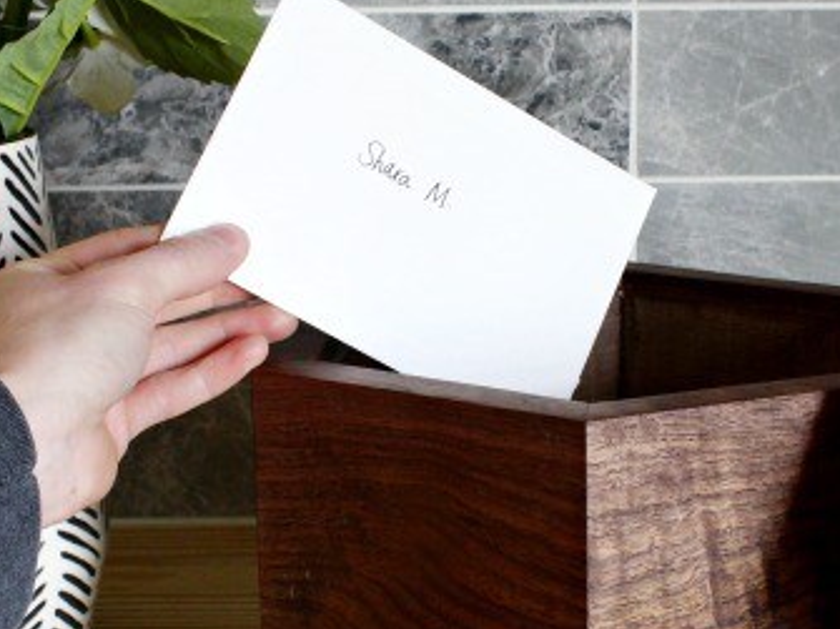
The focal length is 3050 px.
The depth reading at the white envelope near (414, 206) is 117.6 centimeters.
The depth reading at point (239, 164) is 115.1 centimeters.
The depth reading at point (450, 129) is 118.1 centimeters.
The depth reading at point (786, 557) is 111.4 centimeters.
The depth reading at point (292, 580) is 115.7 centimeters.
